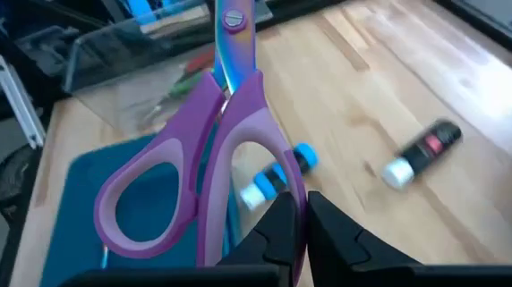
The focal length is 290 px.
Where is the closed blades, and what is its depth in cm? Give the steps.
Location: (233, 40)
Edge pixels: (216, 46), (255, 46)
Size in the image = 255 - 216 = 39 px
Physical size ≈ 1.6 cm
Depth = focal length * physical size / size in the image = 290 * 1.6 / 39 = 11.9 cm
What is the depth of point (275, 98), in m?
0.449
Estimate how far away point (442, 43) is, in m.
0.458
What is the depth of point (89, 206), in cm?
34.7
